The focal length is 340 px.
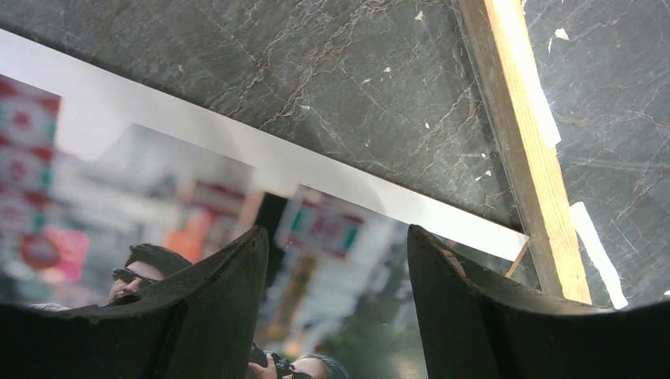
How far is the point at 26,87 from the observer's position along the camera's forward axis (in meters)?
0.135

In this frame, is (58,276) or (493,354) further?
(58,276)

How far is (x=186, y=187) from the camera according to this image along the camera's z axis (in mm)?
156

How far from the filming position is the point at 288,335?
187 millimetres

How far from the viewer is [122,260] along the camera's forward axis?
0.535ft

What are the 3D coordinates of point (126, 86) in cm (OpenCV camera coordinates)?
(-8.8, -4.3, 14.0)

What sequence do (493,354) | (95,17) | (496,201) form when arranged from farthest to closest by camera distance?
(496,201) → (95,17) → (493,354)

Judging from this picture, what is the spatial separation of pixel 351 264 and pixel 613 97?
159 mm

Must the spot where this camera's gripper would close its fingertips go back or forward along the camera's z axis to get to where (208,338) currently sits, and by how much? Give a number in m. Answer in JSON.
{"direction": "back", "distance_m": 0.068}

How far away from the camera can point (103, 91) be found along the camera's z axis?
0.456 feet

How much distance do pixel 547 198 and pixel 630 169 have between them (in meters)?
0.068

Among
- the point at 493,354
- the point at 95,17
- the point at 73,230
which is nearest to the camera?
the point at 493,354

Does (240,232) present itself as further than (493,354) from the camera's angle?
Yes

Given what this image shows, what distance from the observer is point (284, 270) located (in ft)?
0.574

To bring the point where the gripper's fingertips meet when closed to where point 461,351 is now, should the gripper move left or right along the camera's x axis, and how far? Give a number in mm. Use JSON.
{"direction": "right", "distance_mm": 32}

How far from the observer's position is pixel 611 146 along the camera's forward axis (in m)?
0.181

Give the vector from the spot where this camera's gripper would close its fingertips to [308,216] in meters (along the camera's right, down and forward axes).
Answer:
(-0.014, -0.006, 0.019)

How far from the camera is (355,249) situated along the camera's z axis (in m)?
0.176

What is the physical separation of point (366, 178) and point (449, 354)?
0.090m

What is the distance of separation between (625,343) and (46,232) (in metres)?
0.203

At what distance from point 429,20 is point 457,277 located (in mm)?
116

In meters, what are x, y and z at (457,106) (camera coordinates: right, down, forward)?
(0.056, -0.040, 0.164)

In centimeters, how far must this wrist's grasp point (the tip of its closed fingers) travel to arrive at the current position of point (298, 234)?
2.8

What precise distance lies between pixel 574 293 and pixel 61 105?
0.854 ft

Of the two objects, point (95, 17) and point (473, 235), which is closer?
point (95, 17)

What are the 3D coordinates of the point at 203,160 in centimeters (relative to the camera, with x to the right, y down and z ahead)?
(-6.1, -1.3, 15.3)

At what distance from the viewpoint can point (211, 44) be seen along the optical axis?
0.467 ft
